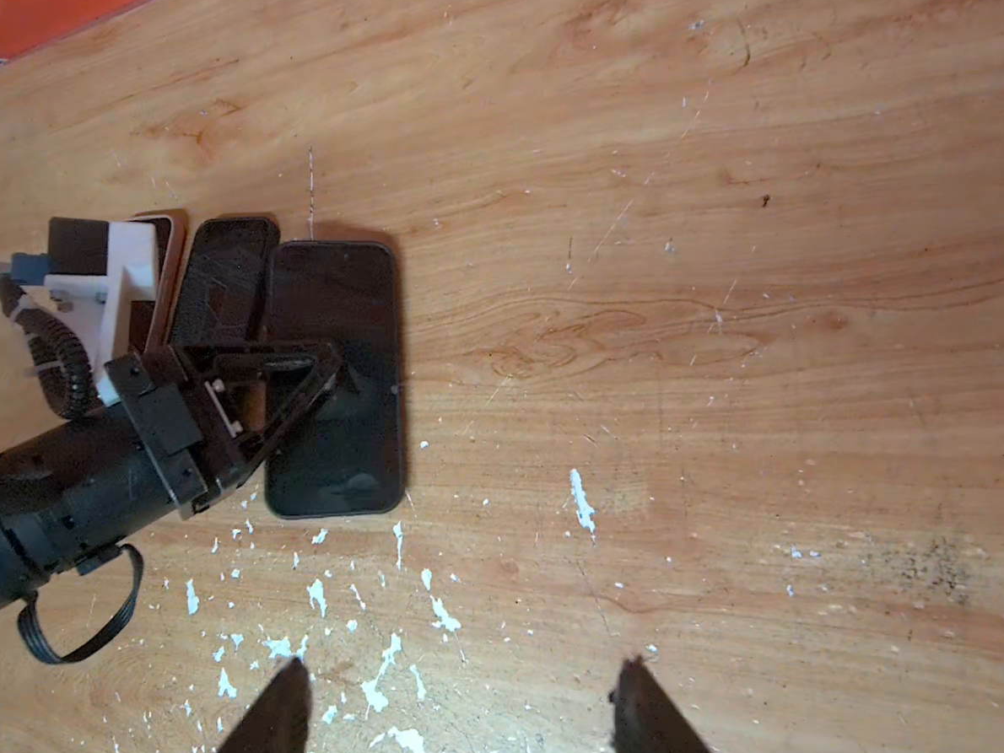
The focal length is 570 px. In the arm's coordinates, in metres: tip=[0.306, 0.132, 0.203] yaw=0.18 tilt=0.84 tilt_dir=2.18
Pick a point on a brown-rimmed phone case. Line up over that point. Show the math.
Brown-rimmed phone case: pixel (174, 256)
Where the gripper would land: (628, 598)
Offset right in the picture ≈ -0.311 m
Offset up in the picture ≈ 0.219 m
Picture right, in the arm's axes = (cos(yaw), sin(yaw)) = (cos(0.18), sin(0.18)) = (0.984, 0.179)
Picture up, in the arm's axes = (-sin(yaw), cos(yaw)) = (-0.179, 0.984)
Move = offset right × picture right + offset up × picture up = -0.311 × (0.984, 0.179) + 0.219 × (-0.179, 0.984) = (-0.345, 0.160) m
Goal = tip + move = (0.306, 0.132) + (-0.345, 0.160) = (-0.039, 0.292) m
Length of the move = √((-0.345)² + 0.160²) = 0.380 m
Lined up already (within 0.02 m)? 0.380 ≥ 0.02, so no
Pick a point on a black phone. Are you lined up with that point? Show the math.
Black phone: pixel (349, 292)
Where the gripper would land: (628, 598)
Offset right in the picture ≈ -0.149 m
Offset up in the picture ≈ 0.162 m
Picture right, in the arm's axes = (cos(yaw), sin(yaw)) = (cos(0.18), sin(0.18)) = (0.984, 0.179)
Picture up, in the arm's axes = (-sin(yaw), cos(yaw)) = (-0.179, 0.984)
Move = offset right × picture right + offset up × picture up = -0.149 × (0.984, 0.179) + 0.162 × (-0.179, 0.984) = (-0.176, 0.133) m
Goal = tip + move = (0.306, 0.132) + (-0.176, 0.133) = (0.130, 0.265) m
Length of the move = √((-0.176)² + 0.133²) = 0.221 m
Lined up (within 0.02 m)? 0.221 ≥ 0.02, so no
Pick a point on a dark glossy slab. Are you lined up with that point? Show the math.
Dark glossy slab: pixel (231, 275)
Where the gripper would land: (628, 598)
Offset right in the picture ≈ -0.250 m
Offset up in the picture ≈ 0.193 m
Picture right, in the arm's axes = (cos(yaw), sin(yaw)) = (cos(0.18), sin(0.18)) = (0.984, 0.179)
Picture up, in the arm's axes = (-sin(yaw), cos(yaw)) = (-0.179, 0.984)
Move = offset right × picture right + offset up × picture up = -0.250 × (0.984, 0.179) + 0.193 × (-0.179, 0.984) = (-0.281, 0.145) m
Goal = tip + move = (0.306, 0.132) + (-0.281, 0.145) = (0.025, 0.277) m
Length of the move = √((-0.281)² + 0.145²) = 0.316 m
Lined up (within 0.02 m)? 0.316 ≥ 0.02, so no
